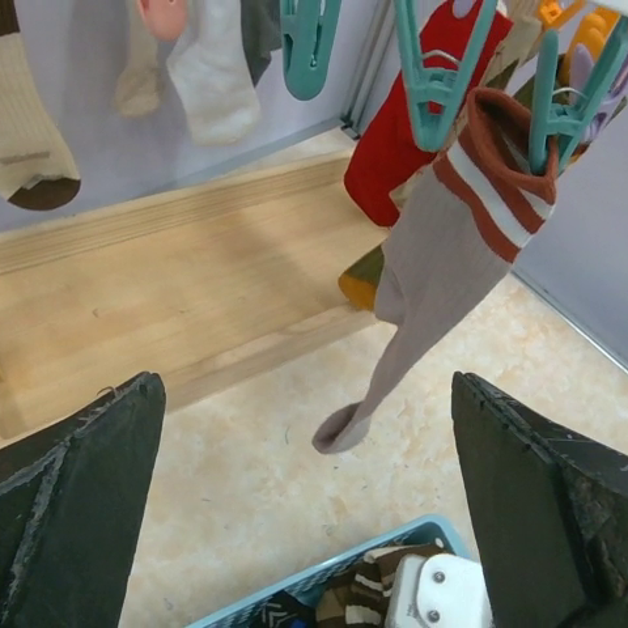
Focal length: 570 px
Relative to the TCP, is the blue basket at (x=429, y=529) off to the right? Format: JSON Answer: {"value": true}
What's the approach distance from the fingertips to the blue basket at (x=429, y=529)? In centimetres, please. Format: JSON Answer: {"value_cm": 8.7}
